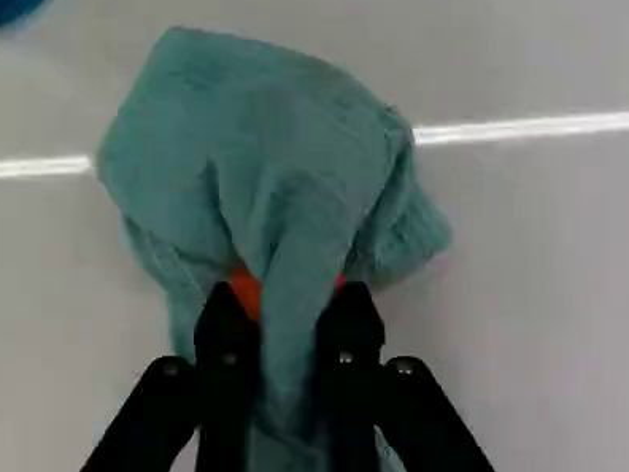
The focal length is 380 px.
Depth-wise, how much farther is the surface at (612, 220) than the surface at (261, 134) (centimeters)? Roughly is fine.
8 cm

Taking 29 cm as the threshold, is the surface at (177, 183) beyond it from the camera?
no

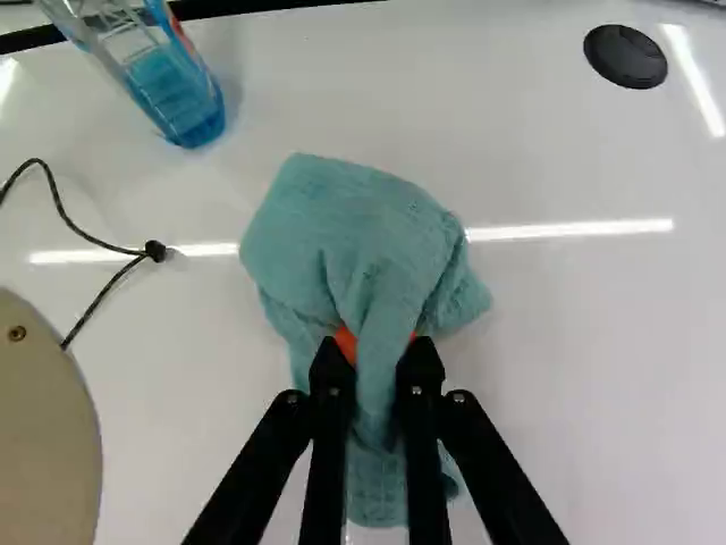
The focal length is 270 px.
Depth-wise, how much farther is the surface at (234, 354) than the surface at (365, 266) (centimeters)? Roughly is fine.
7 cm

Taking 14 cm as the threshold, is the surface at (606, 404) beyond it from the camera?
yes

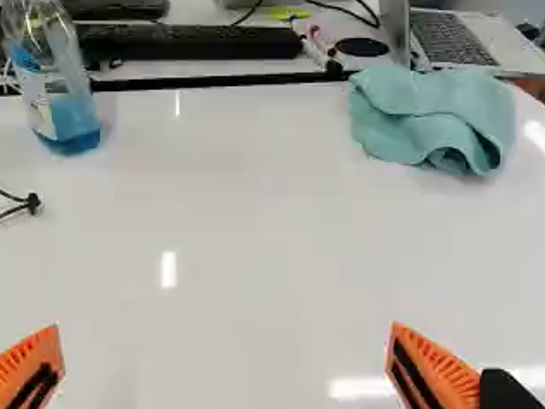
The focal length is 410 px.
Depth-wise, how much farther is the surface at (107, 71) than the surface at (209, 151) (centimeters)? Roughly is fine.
15 cm

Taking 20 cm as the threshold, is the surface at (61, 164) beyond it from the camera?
yes

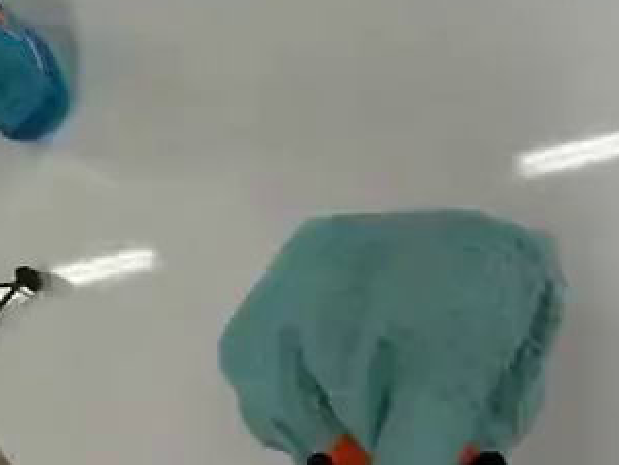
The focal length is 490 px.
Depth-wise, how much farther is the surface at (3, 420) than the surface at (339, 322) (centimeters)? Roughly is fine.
21 cm

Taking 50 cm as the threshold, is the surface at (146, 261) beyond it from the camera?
no

